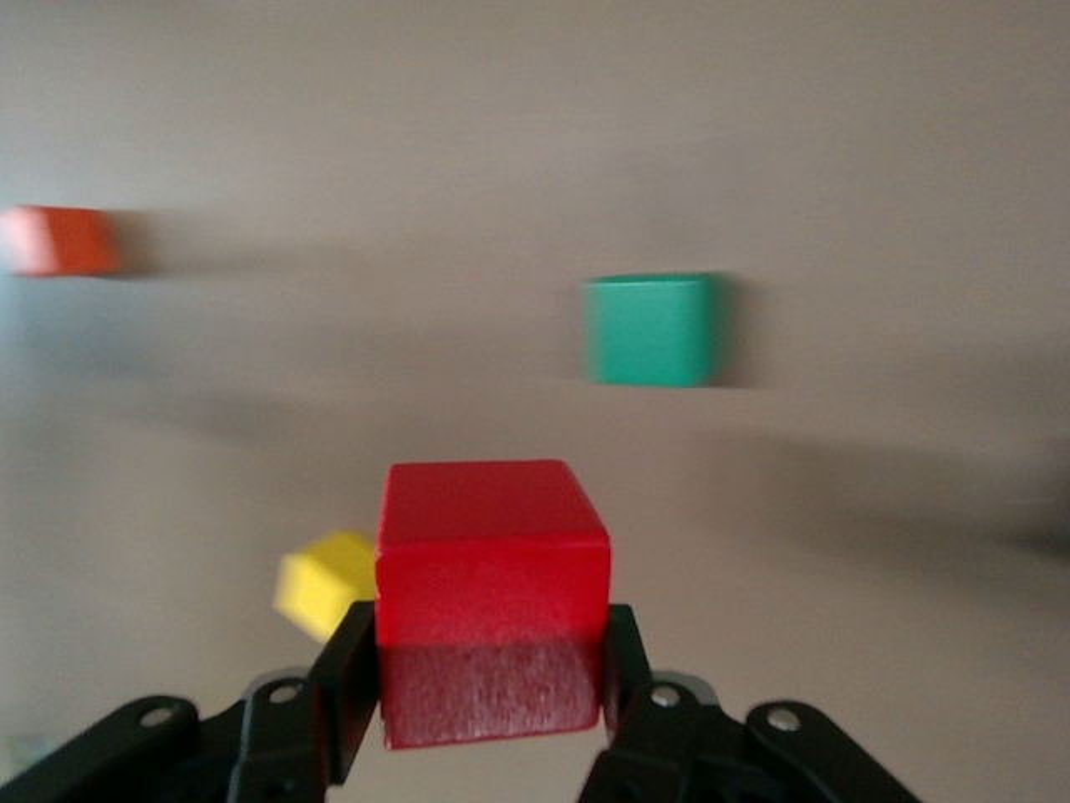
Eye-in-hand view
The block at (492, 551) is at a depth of 5.3 inches.
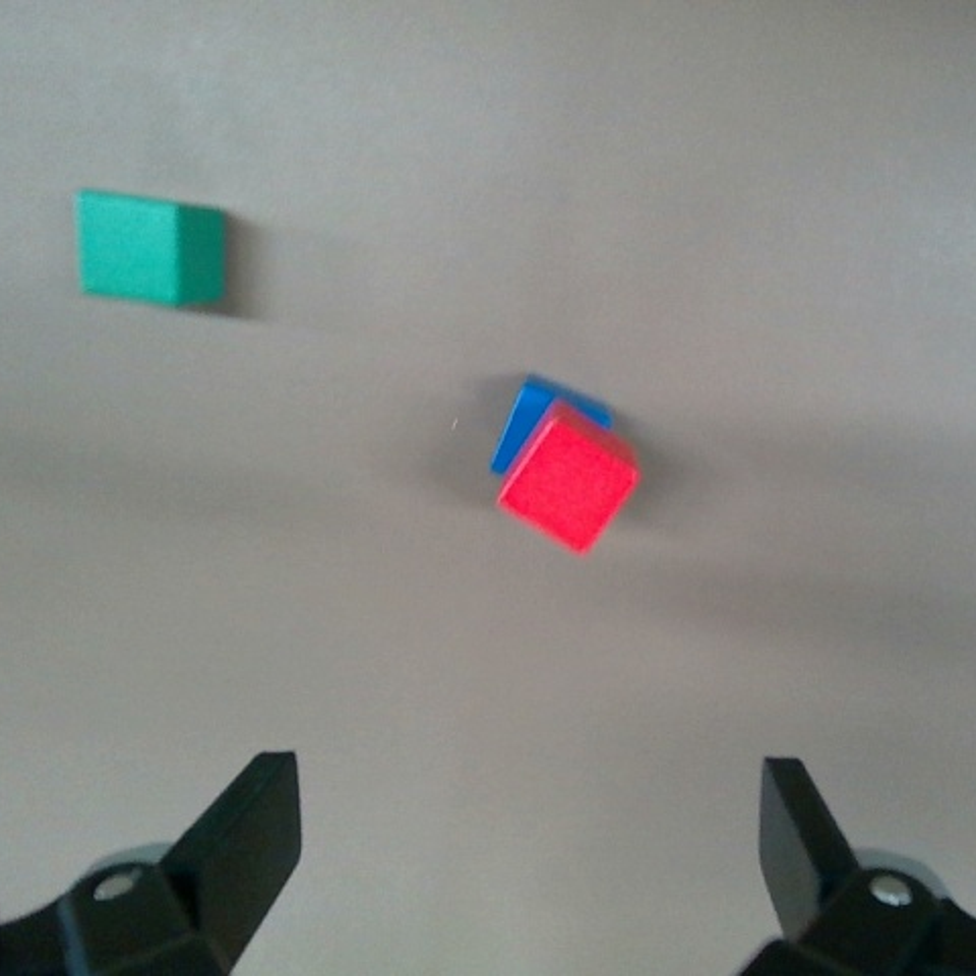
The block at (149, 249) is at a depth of 14.7 inches.
